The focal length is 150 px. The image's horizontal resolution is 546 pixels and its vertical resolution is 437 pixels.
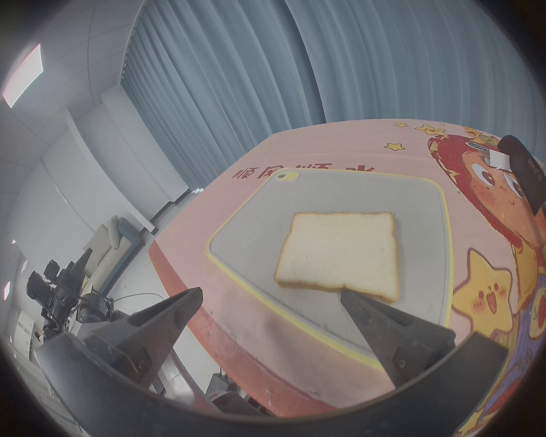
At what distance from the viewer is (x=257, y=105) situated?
3.155 feet

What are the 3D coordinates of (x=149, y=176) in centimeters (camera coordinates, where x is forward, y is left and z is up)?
(249.3, 261.2, 88.3)

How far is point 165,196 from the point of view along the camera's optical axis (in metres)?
2.87

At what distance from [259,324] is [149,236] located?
332.5cm

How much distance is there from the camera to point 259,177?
0.953 feet

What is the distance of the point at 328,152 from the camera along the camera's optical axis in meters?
0.26

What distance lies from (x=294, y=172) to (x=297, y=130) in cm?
31.8

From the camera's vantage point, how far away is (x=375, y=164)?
0.19 metres

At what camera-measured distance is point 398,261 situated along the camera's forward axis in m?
0.09

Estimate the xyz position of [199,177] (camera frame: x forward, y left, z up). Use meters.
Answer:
(2.384, 1.293, 0.718)

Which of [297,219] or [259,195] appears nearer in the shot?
[297,219]

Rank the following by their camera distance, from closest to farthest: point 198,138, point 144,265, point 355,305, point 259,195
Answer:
1. point 355,305
2. point 259,195
3. point 198,138
4. point 144,265

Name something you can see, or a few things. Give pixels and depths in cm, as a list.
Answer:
- bread (341, 251): 11.4 cm

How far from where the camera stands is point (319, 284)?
0.10m

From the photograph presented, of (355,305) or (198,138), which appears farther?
(198,138)

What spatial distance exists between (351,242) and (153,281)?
7.120 feet

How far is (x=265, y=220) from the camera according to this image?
0.609 ft

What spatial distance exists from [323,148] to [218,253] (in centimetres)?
28.1
